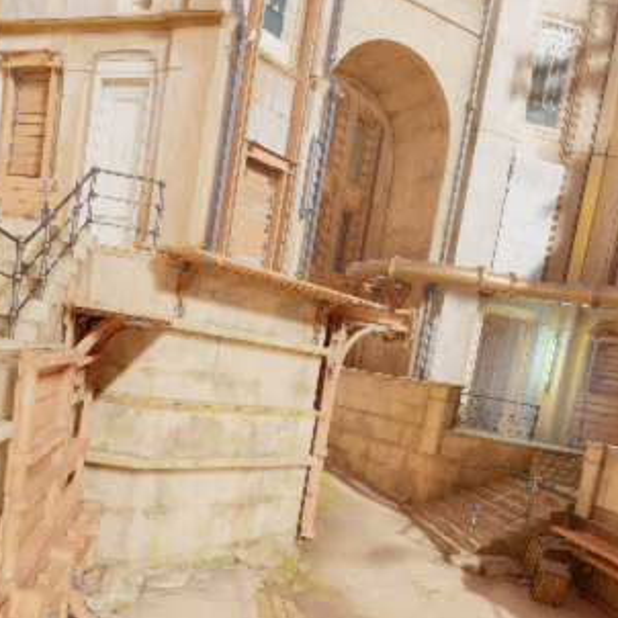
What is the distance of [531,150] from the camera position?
19207 millimetres

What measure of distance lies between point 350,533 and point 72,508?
6891mm

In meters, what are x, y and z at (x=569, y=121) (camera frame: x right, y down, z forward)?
(7.10, -4.85, 19.40)

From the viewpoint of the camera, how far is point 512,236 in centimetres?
1886

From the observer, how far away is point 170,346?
1019 cm

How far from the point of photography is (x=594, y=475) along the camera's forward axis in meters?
12.5

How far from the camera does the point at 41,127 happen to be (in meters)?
14.7

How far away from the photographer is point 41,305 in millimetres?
7293

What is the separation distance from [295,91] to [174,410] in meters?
8.08

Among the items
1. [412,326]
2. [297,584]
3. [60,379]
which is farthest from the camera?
[412,326]

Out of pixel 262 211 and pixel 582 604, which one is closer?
pixel 582 604

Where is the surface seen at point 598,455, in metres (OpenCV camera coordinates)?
(5.65, 2.91, 12.58)

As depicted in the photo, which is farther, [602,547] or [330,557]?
[330,557]

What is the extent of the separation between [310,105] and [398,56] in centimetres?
469

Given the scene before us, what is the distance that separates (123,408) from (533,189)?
13.6 metres

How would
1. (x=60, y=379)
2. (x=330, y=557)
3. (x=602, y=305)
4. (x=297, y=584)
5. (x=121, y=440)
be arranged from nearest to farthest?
1. (x=60, y=379)
2. (x=121, y=440)
3. (x=297, y=584)
4. (x=330, y=557)
5. (x=602, y=305)

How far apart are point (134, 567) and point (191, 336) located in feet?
12.4

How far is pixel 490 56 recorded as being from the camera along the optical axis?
62.0 ft

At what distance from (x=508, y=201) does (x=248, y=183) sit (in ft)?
26.8

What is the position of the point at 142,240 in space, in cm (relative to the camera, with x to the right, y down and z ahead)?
(-328, -122, 1328)

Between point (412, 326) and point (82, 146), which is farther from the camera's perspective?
point (82, 146)

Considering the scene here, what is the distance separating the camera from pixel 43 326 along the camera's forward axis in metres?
7.15

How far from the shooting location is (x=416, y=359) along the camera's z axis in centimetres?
1816
